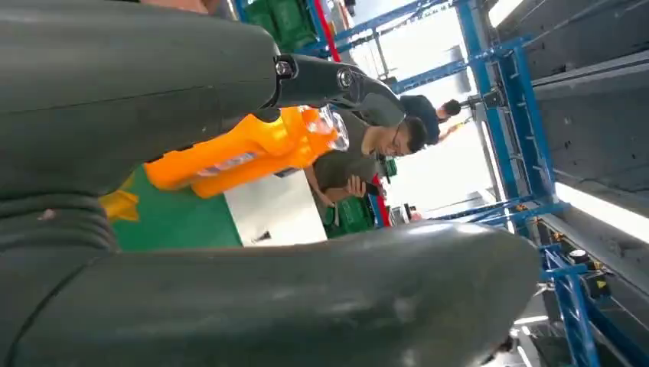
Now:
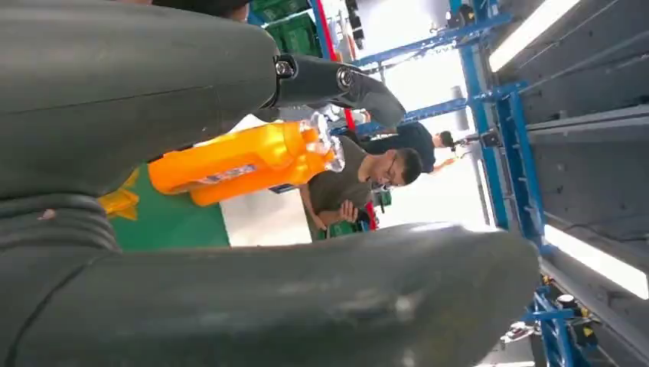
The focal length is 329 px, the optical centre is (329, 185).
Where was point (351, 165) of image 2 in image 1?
[355, 141]
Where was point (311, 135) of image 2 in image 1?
[312, 115]
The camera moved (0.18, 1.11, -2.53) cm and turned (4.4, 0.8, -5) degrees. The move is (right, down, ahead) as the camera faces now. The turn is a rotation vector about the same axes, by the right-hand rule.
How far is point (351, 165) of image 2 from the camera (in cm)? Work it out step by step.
Same point in image 1: (355, 141)
Lens distortion: small
Without the rotation = (355, 141) rotated by (-4.4, -0.8, 5) degrees = (353, 169)
Disparity in y = 169 − 165 = 4 px, too small to triangulate
Depth ≈ 166.5 cm
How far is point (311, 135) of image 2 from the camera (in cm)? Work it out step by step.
Same point in image 1: (312, 115)
Lens distortion: small
Without the rotation = (312, 115) rotated by (-4.4, -0.8, 5) degrees = (313, 140)
Disparity in y = 140 − 135 = 5 px, too small to triangulate
Depth ≈ 52.5 cm
